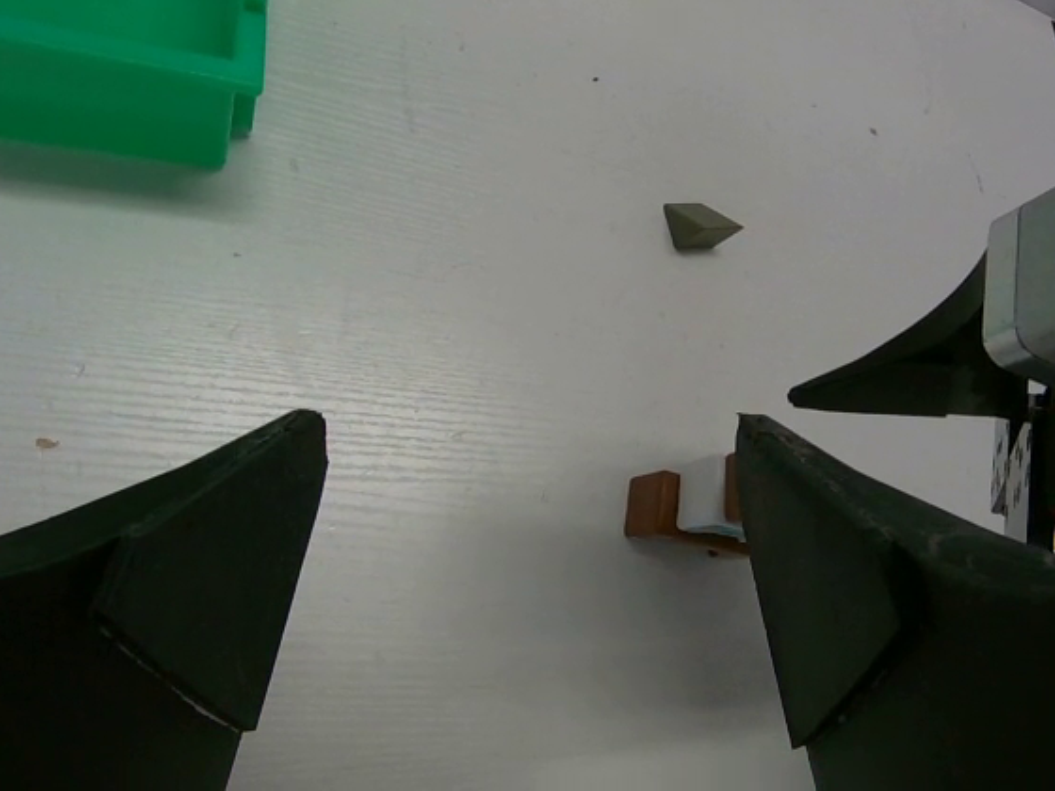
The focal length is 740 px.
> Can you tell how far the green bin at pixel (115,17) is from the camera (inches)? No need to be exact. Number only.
13
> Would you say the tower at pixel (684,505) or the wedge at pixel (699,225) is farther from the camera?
wedge
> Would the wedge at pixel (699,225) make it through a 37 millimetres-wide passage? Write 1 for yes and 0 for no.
1
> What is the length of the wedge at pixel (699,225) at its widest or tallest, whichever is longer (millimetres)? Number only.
40
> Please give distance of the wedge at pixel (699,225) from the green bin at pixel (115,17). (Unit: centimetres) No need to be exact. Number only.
30
